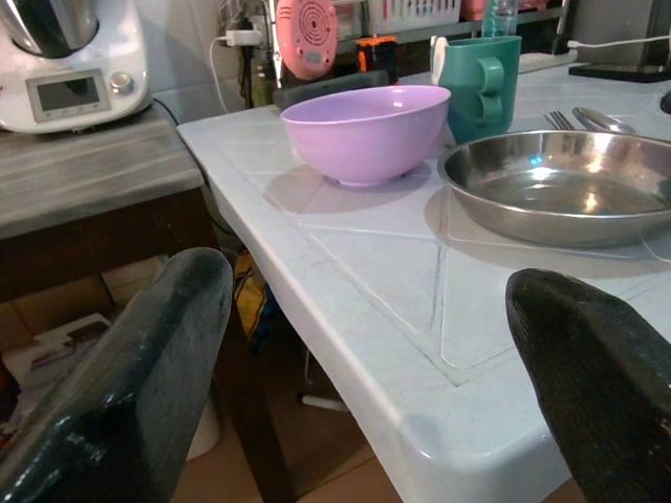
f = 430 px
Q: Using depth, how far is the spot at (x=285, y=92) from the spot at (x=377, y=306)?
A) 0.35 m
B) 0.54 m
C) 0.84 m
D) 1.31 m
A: B) 0.54 m
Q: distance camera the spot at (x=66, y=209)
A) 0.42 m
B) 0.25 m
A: A) 0.42 m
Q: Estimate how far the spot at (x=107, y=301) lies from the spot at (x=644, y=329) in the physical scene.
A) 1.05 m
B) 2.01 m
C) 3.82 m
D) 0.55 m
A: A) 1.05 m
